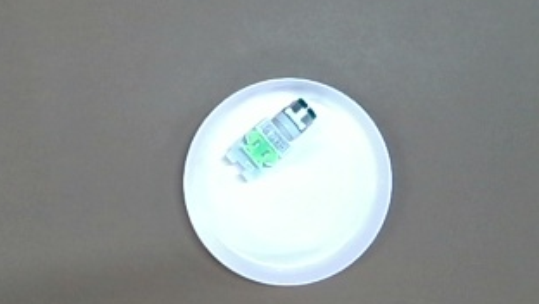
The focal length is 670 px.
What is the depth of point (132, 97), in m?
0.607
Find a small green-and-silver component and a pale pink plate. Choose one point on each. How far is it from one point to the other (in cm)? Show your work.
Small green-and-silver component: at (268, 142), depth ≈ 57.9 cm
Pale pink plate: at (322, 237), depth ≈ 61.0 cm
Gap in the image plane ≈ 9.9 cm
Depth gap = 61.0 - 57.9 = 3.1 cm
Distance = √(gap in the image plane² + depth gap²) = √(9.9² + 3.1²) = 10.4 cm
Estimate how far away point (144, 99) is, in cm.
60.7
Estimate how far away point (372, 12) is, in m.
0.594
